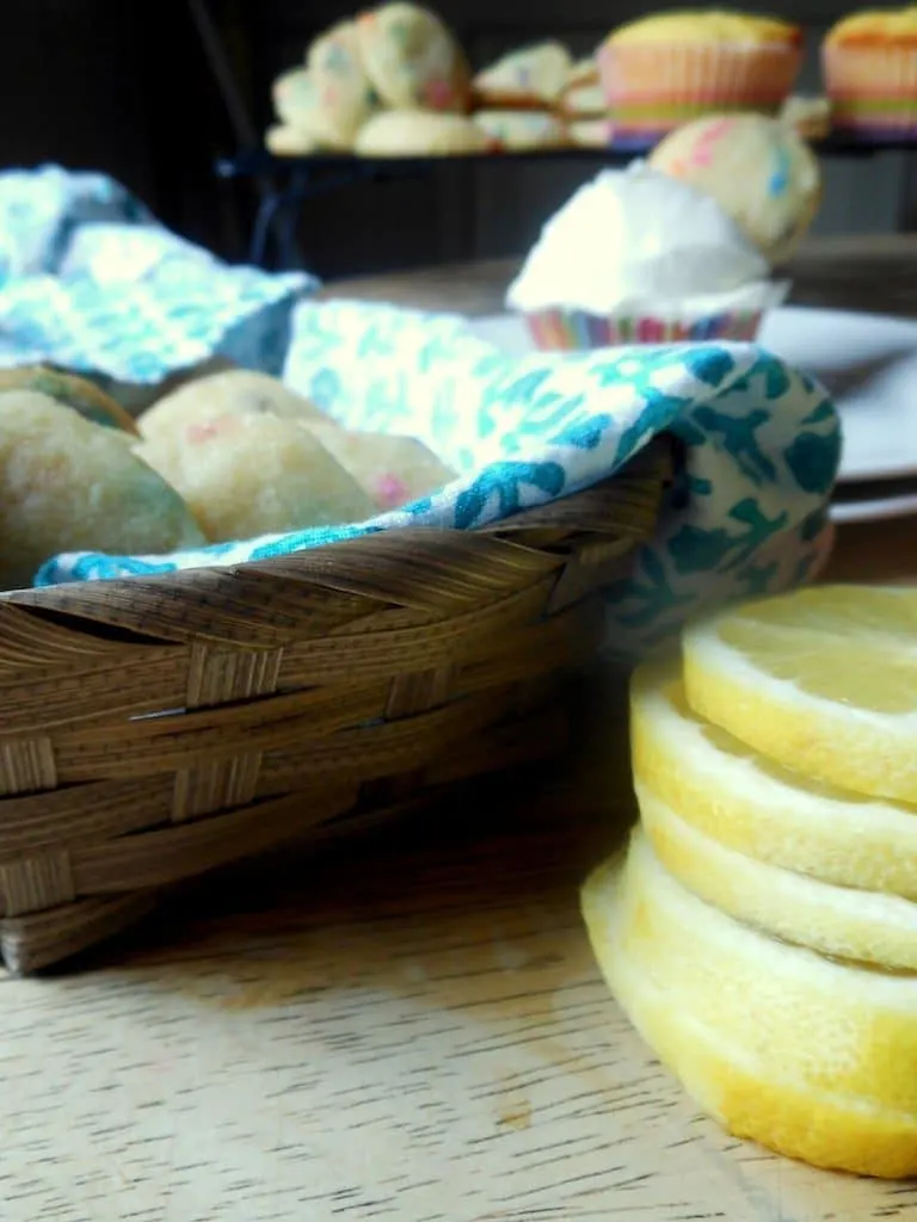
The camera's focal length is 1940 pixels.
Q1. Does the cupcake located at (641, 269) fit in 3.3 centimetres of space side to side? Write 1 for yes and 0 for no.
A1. 0

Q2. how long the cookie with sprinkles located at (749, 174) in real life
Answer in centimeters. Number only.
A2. 5.1

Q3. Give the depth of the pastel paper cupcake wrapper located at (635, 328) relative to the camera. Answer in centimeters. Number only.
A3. 56.1

